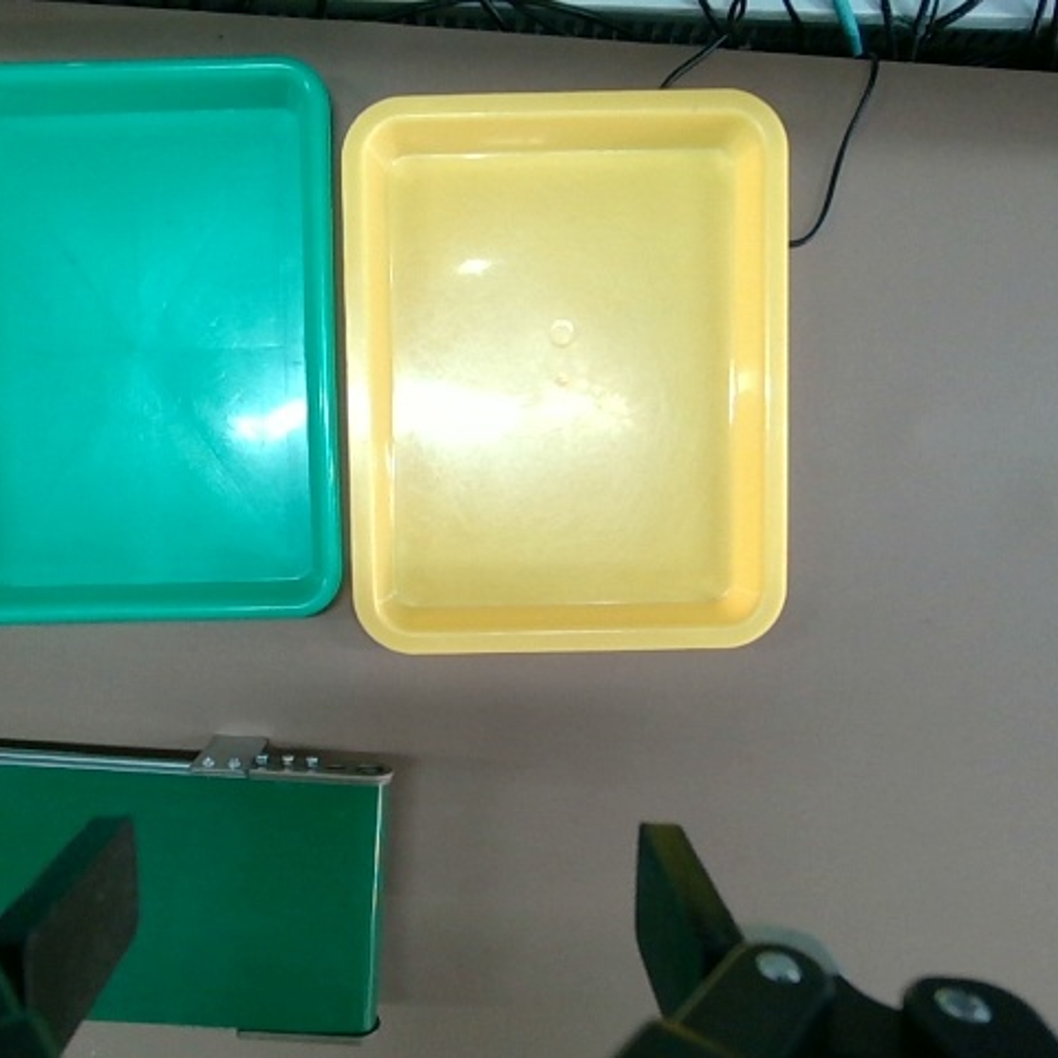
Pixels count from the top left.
The yellow tray near 565,276 is approximately 26.3 cm in width.
The z-distance from the camera to the yellow tray near 565,276 is 53.4 cm.
